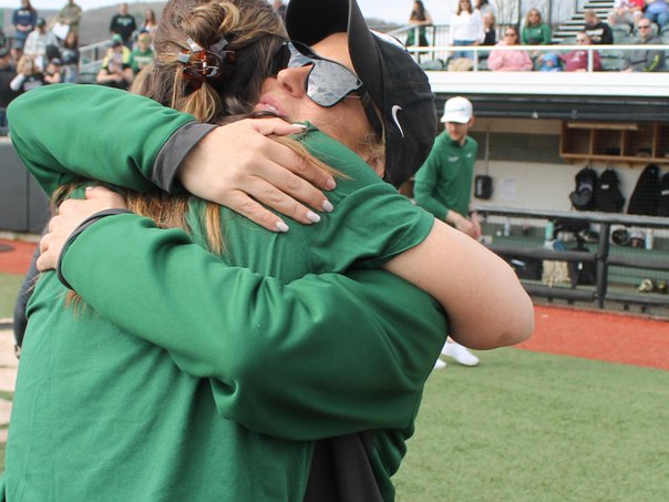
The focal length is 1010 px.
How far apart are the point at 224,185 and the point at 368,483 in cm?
45

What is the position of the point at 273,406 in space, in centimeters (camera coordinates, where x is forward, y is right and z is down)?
(115, -7, 18)

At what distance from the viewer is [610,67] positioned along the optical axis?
14536 millimetres

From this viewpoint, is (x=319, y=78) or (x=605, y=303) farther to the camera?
(x=605, y=303)

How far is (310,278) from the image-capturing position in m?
1.19

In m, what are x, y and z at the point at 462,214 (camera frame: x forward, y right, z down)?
(7.77, 0.99, -0.28)

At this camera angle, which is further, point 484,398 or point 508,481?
point 484,398

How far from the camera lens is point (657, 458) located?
18.0ft

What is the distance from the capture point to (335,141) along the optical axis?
1.32 metres

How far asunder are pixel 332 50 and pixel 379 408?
0.56 meters

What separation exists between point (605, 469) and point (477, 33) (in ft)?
41.2

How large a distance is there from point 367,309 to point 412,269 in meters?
0.09

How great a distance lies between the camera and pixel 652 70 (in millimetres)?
13751

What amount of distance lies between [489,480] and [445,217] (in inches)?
107

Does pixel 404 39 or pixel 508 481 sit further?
pixel 404 39

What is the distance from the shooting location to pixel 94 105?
1388mm

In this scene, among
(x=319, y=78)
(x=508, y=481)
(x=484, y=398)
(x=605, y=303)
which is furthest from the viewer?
(x=605, y=303)

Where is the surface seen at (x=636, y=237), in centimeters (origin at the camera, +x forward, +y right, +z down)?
(1258, 378, -17)

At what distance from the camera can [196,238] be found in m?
1.27

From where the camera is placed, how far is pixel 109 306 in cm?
120

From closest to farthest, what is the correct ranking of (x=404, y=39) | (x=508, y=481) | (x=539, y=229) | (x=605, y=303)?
(x=508, y=481) → (x=605, y=303) → (x=539, y=229) → (x=404, y=39)

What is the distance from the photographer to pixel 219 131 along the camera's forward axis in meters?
1.28

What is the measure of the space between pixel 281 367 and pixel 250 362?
39 millimetres
